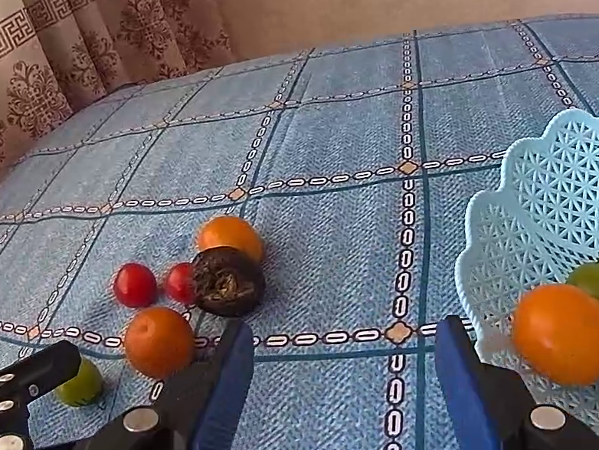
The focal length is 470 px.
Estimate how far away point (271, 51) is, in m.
1.223
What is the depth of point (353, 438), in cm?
18.8
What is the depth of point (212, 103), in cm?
48.5
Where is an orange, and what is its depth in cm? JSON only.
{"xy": [563, 330], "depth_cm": 15.5}
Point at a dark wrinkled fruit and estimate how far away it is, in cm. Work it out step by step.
Location: (227, 277)
Edge pixels: (192, 281), (264, 281)
Apparent span = 264 - 192 = 72 px
Actual span: about 3.9 cm
Depth = focal length * actual span / apparent span = 470 * 3.9 / 72 = 25.5 cm
